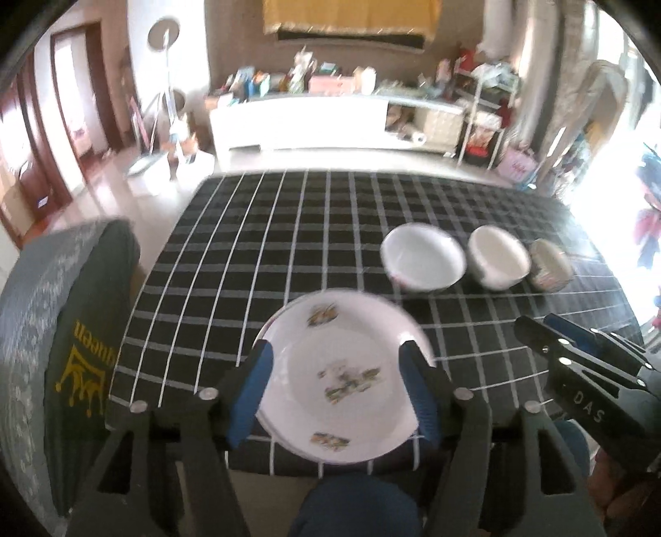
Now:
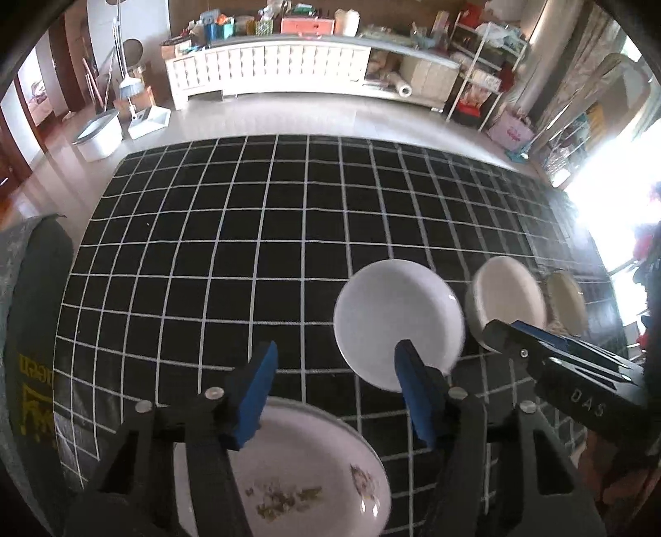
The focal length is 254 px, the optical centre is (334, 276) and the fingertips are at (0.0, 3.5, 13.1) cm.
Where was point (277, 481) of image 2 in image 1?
[345, 362]
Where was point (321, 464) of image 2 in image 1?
[378, 345]
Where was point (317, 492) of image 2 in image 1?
[377, 373]
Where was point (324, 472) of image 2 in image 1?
[381, 352]
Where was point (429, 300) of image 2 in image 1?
[439, 252]
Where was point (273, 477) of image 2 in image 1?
[341, 360]
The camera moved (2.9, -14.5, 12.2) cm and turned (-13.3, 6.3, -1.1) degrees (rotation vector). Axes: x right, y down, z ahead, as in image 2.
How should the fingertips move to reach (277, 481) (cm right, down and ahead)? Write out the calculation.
Match in image 1: (345, 362)
Lens distortion: too large to triangulate
Estimated depth ≈ 16.1 cm
Right of the camera ≈ -4.9 cm
Down from the camera ≈ 17.6 cm
Offset = (right, down, depth) − fingertips = (-4.9, 17.6, 16.1) − (0.0, 3.5, 13.1) = (-4.9, 14.1, 3.0) cm
If I closed now, would that point be between the fingertips? no
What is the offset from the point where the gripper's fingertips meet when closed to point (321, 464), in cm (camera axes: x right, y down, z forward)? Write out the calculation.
Match in image 1: (378, 345)
Lens distortion: too large to triangulate
Estimated depth ≈ 17.4 cm
Right of the camera ≈ -1.1 cm
Down from the camera ≈ 16.3 cm
Offset = (right, down, depth) − fingertips = (-1.1, 16.3, 17.4) − (0.0, 3.5, 13.1) = (-1.1, 12.8, 4.3) cm
If I closed now, would that point be between the fingertips? no
